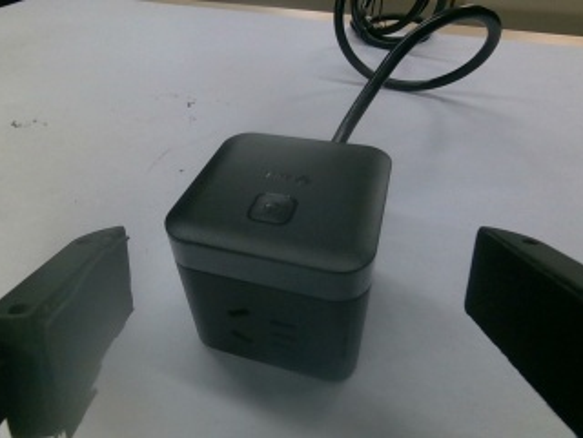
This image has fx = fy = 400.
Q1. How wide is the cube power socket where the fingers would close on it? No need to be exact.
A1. ~2 inches

